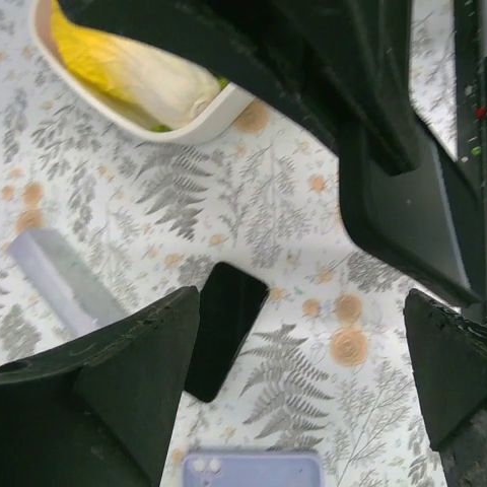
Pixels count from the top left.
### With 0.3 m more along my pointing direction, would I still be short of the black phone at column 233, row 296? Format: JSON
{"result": false}

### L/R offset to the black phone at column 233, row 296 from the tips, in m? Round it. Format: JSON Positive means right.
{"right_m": -0.08}

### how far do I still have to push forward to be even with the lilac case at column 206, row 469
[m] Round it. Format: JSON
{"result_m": 0.01}

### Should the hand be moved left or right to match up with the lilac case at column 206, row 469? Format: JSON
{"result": "left"}

